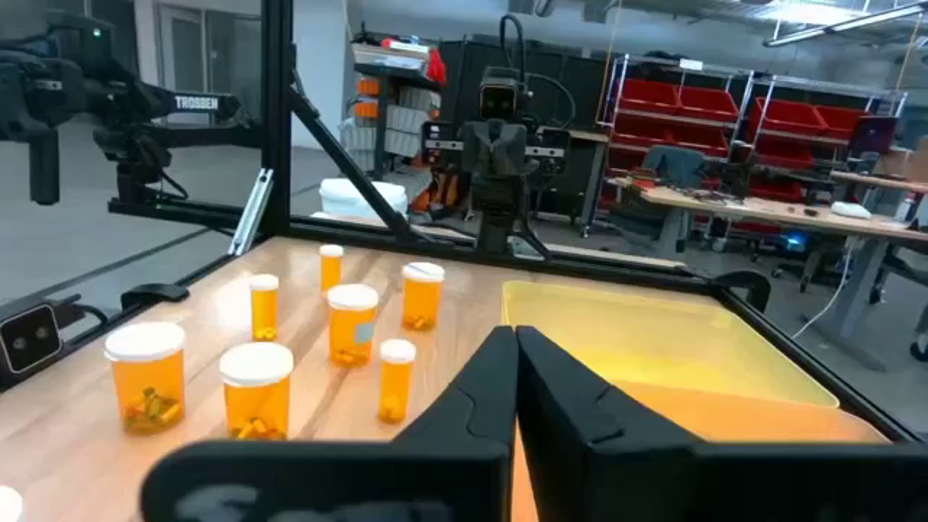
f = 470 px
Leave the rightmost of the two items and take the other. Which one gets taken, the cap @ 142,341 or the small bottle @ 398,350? The cap
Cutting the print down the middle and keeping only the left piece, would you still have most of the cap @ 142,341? Yes
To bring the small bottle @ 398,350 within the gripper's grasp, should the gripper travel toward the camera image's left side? Yes
